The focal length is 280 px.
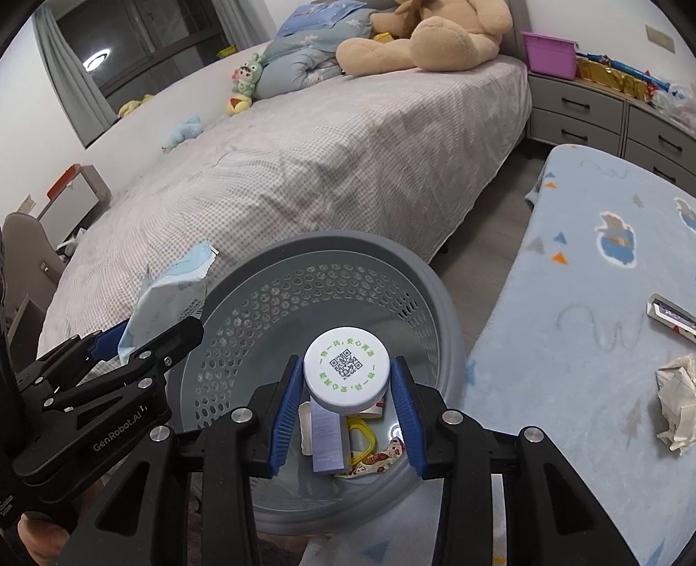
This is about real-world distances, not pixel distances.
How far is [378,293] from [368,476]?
10.10 inches

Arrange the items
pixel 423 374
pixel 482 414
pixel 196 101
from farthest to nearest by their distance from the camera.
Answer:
1. pixel 196 101
2. pixel 423 374
3. pixel 482 414

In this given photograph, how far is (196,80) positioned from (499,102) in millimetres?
1668

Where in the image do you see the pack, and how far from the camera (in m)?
[169,298], 0.128 m

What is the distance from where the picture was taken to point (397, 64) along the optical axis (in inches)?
29.99

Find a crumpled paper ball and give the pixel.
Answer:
[682,405]

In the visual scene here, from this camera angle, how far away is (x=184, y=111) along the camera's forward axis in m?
1.23

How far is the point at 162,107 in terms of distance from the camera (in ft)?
3.77

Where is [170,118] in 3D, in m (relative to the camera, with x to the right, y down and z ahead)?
(-1.044, -0.984, 1.200)

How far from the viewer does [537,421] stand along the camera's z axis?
0.13 metres

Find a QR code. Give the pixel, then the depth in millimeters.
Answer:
(346, 370), 116 millimeters

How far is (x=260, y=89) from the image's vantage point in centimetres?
121.1

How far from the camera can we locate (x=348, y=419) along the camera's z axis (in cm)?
37.3

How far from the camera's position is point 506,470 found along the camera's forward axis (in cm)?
5.9

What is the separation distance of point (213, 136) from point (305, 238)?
2.866 ft

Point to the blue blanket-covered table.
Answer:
[598,307]

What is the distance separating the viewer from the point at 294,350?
0.37 m

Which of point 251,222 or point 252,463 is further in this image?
point 251,222

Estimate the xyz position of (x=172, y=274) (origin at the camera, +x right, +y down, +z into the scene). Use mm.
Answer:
(-94, -5, 129)

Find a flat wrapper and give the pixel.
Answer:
(677, 319)

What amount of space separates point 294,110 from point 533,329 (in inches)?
28.82

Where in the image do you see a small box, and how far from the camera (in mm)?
[329, 437], 331 mm

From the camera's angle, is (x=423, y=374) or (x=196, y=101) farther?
(x=196, y=101)
